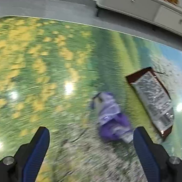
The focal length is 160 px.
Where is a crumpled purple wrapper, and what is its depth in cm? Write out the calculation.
Location: (112, 119)
Endpoints: (105, 91), (118, 140)
Apparent span = √((118 - 105)² + (140 - 91)²) = 51 px
True span ≈ 5.7 cm
Distance from the camera = focal length · true span / apparent span = 160 · 5.7 / 51 = 17.9 cm
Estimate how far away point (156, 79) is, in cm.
21.0
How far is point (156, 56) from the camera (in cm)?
33.9
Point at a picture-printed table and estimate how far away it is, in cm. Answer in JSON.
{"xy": [3, 73], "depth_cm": 20.4}
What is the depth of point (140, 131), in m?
0.10
